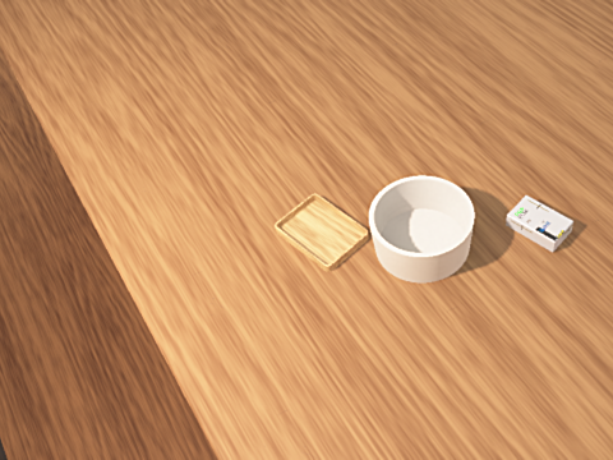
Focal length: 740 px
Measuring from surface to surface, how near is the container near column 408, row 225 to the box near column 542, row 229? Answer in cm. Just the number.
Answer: 4
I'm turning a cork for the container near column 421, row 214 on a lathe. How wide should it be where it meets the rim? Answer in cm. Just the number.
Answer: 9
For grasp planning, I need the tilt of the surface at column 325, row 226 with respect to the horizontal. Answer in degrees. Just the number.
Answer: 0
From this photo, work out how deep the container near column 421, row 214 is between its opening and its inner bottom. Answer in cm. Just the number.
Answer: 4
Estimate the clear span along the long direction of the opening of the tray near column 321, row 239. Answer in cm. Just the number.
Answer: 8
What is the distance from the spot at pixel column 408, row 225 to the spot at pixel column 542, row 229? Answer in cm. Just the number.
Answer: 13
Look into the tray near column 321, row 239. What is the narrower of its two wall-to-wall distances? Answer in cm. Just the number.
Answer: 5
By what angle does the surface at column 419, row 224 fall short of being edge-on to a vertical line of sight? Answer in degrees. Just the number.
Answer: 90
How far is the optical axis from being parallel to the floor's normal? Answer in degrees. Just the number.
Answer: 40
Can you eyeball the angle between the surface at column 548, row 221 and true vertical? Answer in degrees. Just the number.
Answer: 90
